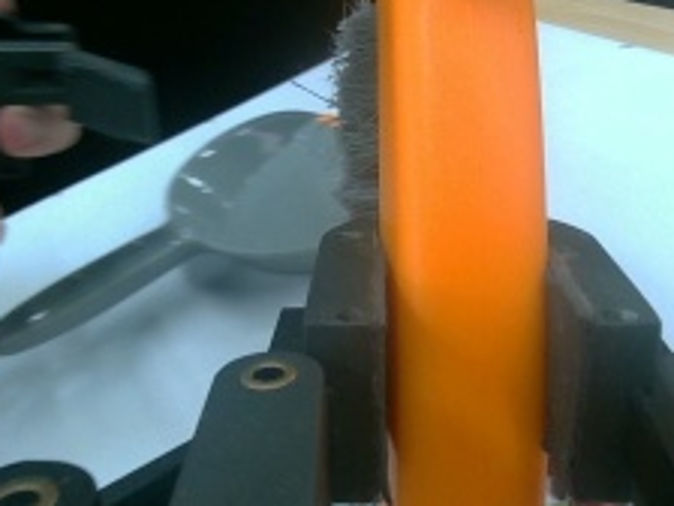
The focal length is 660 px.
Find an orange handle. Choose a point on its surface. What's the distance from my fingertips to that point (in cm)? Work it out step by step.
Where the fingertips would meet: pixel (456, 318), depth ~ 11.2 cm
Orange handle: pixel (461, 128), depth ~ 7.8 cm
Forward = object depth - fingertip depth = 7.8 - 11.2 = -3.4 cm
Right of the fingertips ~ -0.2 cm
Down from the fingertips ~ -2.5 cm
Straight-line distance = sqrt(forward**2 + right**2 + down**2) = sqrt((-3.4)**2 + (-0.2)**2 + (-2.5)**2) = 4.2 cm
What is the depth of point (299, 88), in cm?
51.8
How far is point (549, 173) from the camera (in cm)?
36.7
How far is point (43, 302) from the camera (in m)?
0.316
